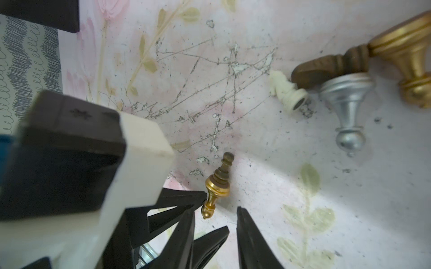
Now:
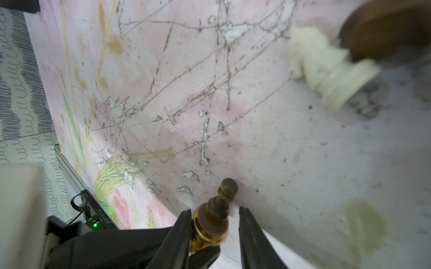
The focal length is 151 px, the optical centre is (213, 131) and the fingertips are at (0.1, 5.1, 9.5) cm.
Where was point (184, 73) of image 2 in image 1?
[204, 88]
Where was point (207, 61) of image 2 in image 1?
[221, 82]
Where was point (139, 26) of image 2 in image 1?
[173, 55]
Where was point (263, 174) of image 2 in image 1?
[254, 153]
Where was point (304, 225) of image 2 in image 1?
[279, 185]
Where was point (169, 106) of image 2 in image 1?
[190, 110]
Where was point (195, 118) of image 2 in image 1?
[209, 118]
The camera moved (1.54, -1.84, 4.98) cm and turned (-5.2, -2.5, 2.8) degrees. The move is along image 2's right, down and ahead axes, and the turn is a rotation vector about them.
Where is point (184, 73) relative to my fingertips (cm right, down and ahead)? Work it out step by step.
In image 1: (204, 88)
Lens distortion: small
Without the rotation = (204, 88) rotated by (5.2, 2.5, -2.8) degrees = (208, 73)
Disparity in x = 208 − 184 = 24 px
Pixels from centre = 208 − 213 = -5 px
Depth = (focal length × move right − pixels from centre × move ahead) ÷ disparity = (151 × 1.54 − (-5) × 4.98) ÷ 24 = (232.54 − (-24.9)) ÷ 24 = 257.44 ÷ 24 = 10.7 cm
Right of the camera ≈ -2.0 cm
Down from the camera ≈ -3.9 cm
Offset = (right, down, depth) − fingertips = (-2.0, -3.9, 10.7) − (0.1, 5.1, 9.5) = (-2.1, -9.0, 1.2) cm
Between the fingers? no
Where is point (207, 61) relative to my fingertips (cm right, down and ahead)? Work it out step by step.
In image 1: (221, 82)
Lens distortion: small
Without the rotation = (221, 82) rotated by (5.2, 2.5, -2.8) degrees = (225, 66)
Disparity in x = 225 − 207 = 18 px
Pixels from centre = 225 − 213 = 12 px
Depth = (focal length × move right − pixels from centre × move ahead) ÷ disparity = (151 × 1.54 − 12 × 4.98) ÷ 18 = (232.54 − 59.76) ÷ 18 = 172.78 ÷ 18 = 9.6 cm
Right of the camera ≈ -0.4 cm
Down from the camera ≈ -4.2 cm
Offset = (right, down, depth) − fingertips = (-0.4, -4.2, 9.6) − (0.1, 5.1, 9.5) = (-0.5, -9.3, 0.1) cm
Between the fingers? no
